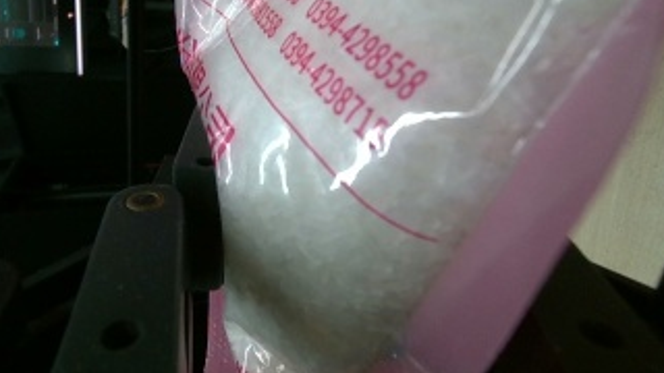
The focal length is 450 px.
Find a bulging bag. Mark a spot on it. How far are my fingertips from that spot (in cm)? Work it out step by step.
Where the fingertips would meet: at (312, 140), depth: about 11.2 cm
Bulging bag: at (422, 23), depth: about 6.5 cm
Ahead = object depth - fingertip depth = 6.5 - 11.2 = -4.7 cm
Right of the fingertips: about 1.2 cm
Down from the fingertips: about -1.8 cm
Total distance = sqrt(ahead^2 + right^2 + down^2) = sqrt((-4.7)^2 + 1.2^2 + (-1.8)^2) = 5.2 cm
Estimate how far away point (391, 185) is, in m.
0.064
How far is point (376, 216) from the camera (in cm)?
6.5
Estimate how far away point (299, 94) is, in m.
0.077
